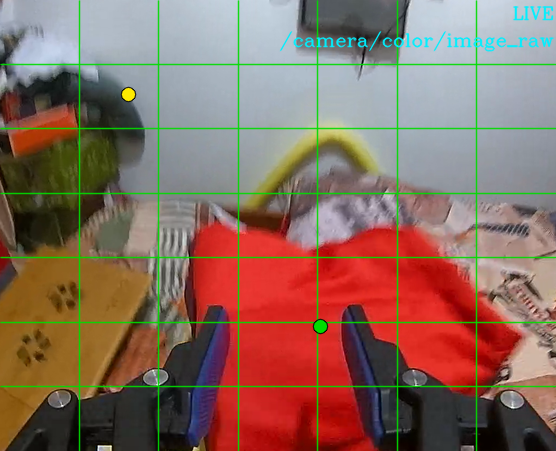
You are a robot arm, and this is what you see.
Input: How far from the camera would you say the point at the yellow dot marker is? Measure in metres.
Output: 1.301 m
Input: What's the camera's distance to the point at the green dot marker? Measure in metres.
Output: 0.212 m
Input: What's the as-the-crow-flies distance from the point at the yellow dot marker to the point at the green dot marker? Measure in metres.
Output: 1.449 m
